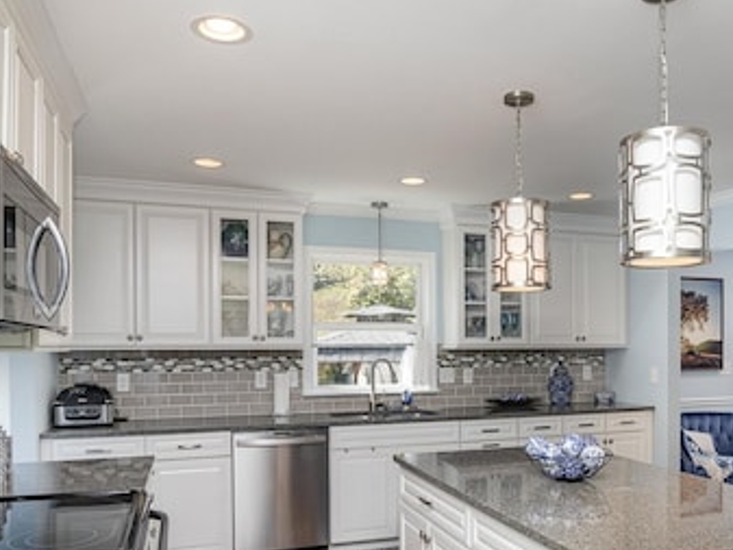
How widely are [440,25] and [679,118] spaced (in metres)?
1.35

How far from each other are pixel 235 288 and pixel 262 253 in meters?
0.29

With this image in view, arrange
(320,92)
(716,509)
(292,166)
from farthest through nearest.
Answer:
(292,166) > (320,92) > (716,509)

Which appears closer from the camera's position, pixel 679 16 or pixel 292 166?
pixel 679 16

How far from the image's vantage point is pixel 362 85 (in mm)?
2708

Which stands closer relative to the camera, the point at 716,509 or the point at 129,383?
the point at 716,509

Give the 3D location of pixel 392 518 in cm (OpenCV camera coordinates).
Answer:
(18, 161, 436)

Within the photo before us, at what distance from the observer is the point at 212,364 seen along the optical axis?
4.74 meters

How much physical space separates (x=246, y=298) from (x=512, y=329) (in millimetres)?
1958

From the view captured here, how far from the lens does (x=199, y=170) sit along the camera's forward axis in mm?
4105

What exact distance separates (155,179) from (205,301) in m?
0.80

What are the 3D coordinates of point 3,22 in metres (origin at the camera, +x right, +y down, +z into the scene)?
(-0.88, -0.61, 1.84)

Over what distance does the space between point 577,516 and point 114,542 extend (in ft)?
4.04

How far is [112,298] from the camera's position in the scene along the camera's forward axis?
4.32 meters

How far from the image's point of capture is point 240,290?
15.1 feet

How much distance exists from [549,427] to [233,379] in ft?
7.39

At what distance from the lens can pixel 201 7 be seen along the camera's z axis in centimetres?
215

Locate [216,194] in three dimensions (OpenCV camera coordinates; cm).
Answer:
(-94, -50, 453)

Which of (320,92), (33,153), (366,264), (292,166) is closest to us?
(33,153)

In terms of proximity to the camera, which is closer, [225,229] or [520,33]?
[520,33]

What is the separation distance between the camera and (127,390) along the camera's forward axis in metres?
4.56

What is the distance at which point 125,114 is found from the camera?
3143 millimetres

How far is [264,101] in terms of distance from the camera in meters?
2.92
